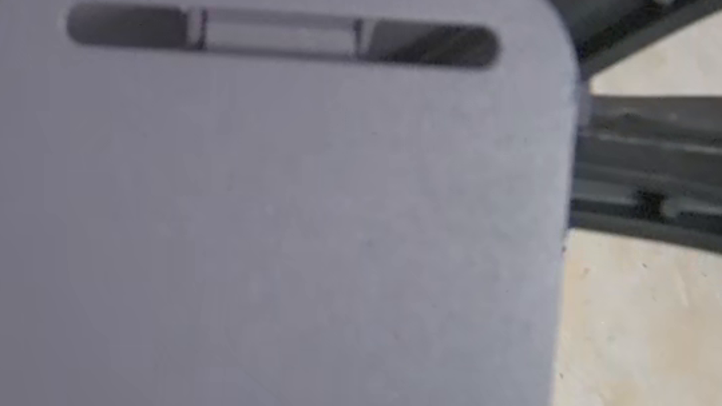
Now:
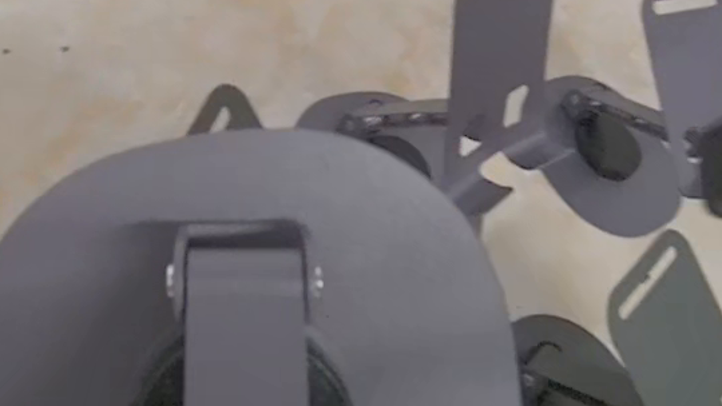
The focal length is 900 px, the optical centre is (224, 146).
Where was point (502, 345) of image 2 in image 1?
moved
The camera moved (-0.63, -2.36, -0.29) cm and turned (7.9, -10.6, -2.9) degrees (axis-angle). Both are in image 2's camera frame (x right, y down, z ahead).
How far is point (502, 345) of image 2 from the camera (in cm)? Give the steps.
In image 1: it moved, so can't triangulate
Estimated depth: about 11.8 cm
